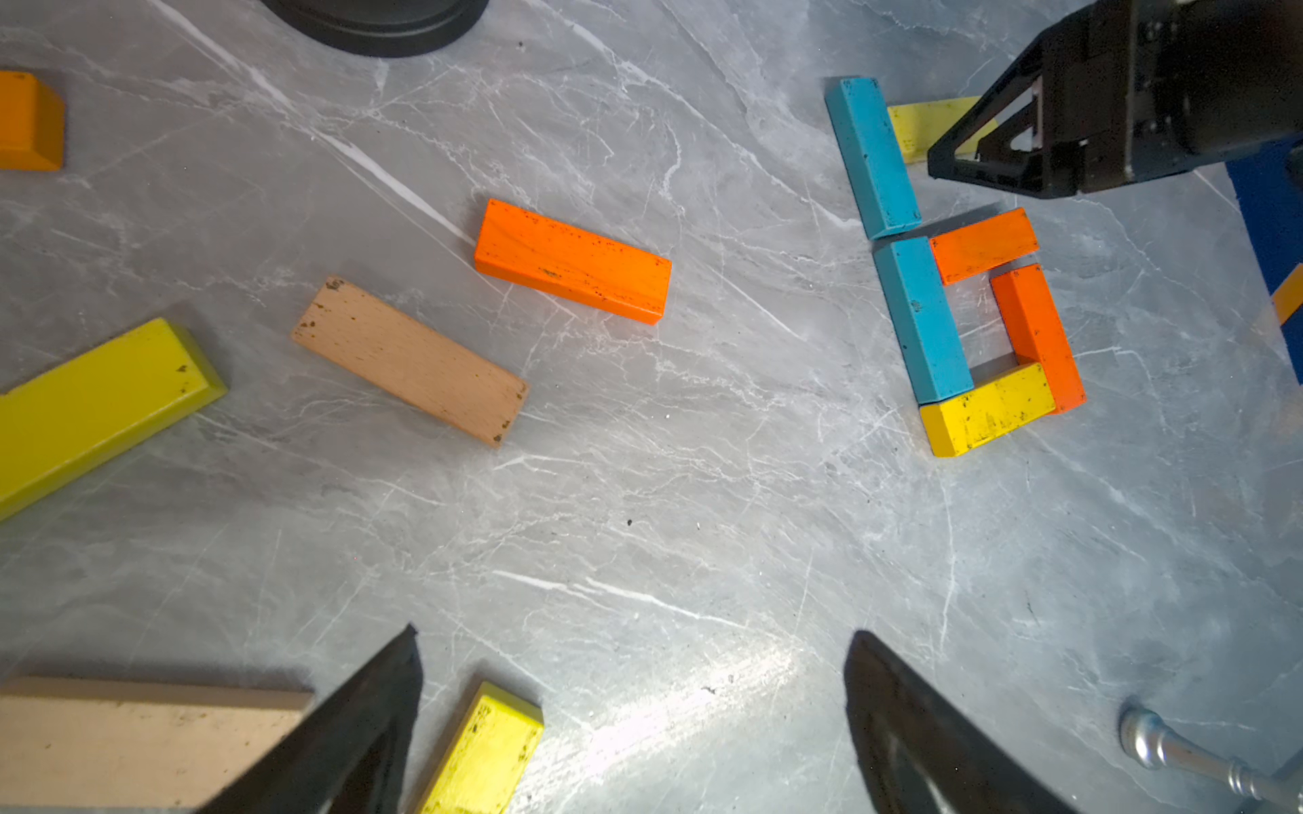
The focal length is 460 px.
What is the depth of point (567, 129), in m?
0.23
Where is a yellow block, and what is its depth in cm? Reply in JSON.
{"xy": [99, 402], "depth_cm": 15.7}
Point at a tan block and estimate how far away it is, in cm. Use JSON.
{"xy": [409, 360], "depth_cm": 18.4}
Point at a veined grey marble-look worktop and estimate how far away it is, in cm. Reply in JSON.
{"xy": [704, 528], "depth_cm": 22.2}
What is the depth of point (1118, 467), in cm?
30.8
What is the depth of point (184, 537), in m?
0.17
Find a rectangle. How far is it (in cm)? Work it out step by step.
Location: (923, 317)
Edges: (898, 241), (947, 399)
Size in the image = sqrt((947 - 898)^2 + (399 - 241)^2) = 165 px
Physical size ≈ 9.0 cm
Distance = focal length * physical size / size in the image = 460 * 9.0 / 165 = 25.1 cm
